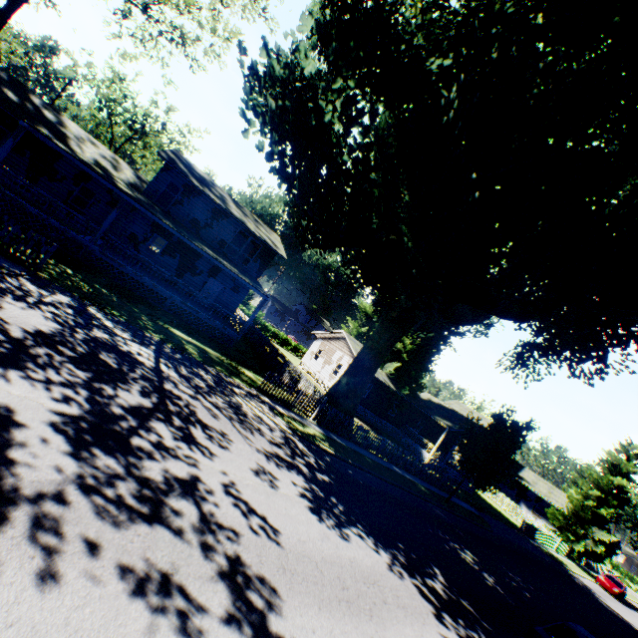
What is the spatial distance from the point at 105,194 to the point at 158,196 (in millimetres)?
3189

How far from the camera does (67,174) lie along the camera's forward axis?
2038cm

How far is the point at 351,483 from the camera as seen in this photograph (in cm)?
1294

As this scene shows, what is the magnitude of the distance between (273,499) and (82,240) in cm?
1735

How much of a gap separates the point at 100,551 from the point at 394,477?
55.7ft

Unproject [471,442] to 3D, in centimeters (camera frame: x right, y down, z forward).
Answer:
(1001, 810, 2100)

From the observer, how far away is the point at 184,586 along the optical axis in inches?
177

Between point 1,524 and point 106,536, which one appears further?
point 106,536

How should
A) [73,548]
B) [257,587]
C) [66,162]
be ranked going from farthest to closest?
[66,162], [257,587], [73,548]

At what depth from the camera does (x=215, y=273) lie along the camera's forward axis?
83.5 ft

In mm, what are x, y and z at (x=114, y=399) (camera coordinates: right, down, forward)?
(-4872, 1908, 7586)

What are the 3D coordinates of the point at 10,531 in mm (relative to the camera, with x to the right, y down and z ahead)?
(-3612, 2492, 3734)

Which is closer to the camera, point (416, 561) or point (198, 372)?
point (416, 561)

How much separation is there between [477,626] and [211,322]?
62.2 ft

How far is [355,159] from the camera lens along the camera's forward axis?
13711mm

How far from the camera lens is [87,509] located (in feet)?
15.1

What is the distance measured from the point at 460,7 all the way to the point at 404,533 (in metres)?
23.5

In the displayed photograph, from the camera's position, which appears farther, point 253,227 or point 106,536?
point 253,227

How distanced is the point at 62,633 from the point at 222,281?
78.7 ft

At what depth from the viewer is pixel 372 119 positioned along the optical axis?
12422 millimetres

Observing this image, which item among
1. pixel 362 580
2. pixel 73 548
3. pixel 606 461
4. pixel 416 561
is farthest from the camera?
pixel 606 461

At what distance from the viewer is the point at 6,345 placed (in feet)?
22.4

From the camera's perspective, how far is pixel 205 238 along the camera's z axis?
968 inches
